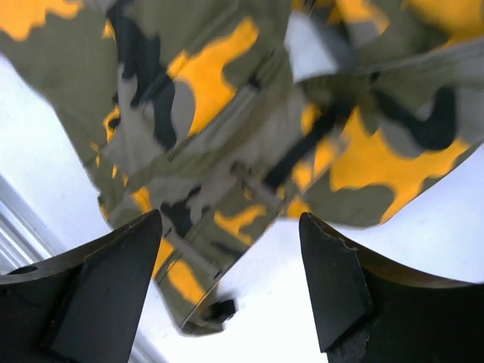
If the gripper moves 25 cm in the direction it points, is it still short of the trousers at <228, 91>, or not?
No.
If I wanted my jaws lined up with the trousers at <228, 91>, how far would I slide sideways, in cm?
0.7 to the left
